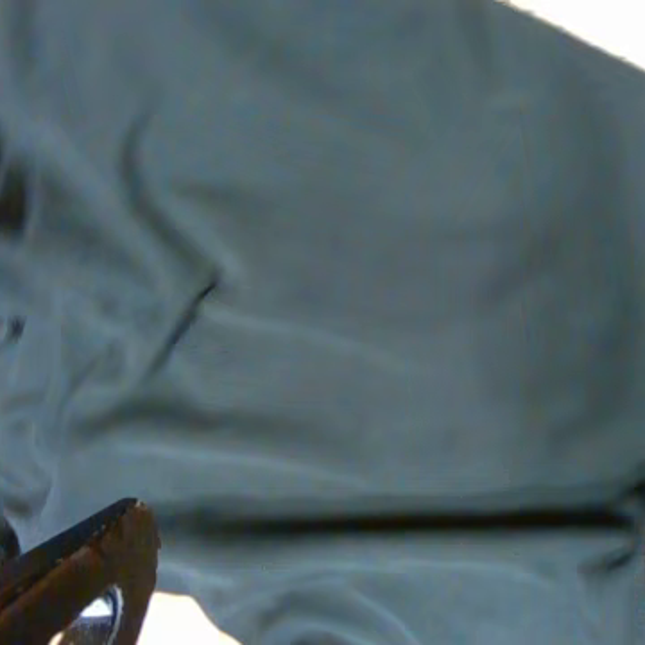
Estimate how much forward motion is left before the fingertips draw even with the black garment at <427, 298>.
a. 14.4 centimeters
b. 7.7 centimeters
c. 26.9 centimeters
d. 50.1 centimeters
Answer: a. 14.4 centimeters
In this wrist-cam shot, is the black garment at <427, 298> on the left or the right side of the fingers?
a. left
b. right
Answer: b. right
